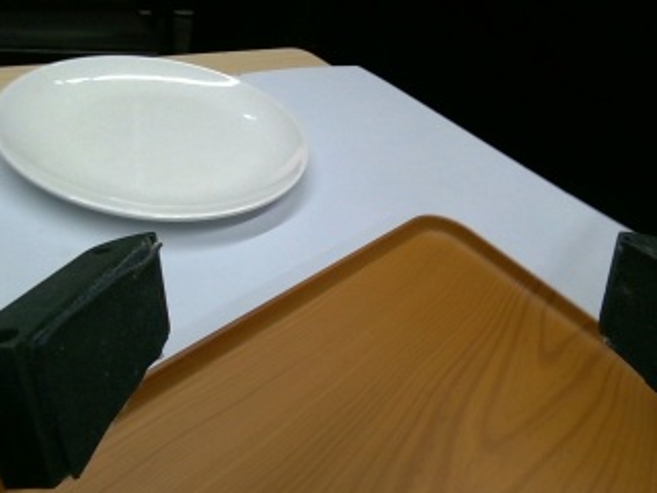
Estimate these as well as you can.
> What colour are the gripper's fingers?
Black
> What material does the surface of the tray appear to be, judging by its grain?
Wood, or a wood-effect finish
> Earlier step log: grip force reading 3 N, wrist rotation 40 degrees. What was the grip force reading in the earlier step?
3 N
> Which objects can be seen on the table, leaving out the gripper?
A plate, a tray and a white sheet
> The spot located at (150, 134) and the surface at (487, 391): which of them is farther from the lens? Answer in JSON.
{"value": "spot located at (150, 134)"}
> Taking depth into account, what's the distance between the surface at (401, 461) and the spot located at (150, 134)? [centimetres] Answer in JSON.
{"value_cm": 27}
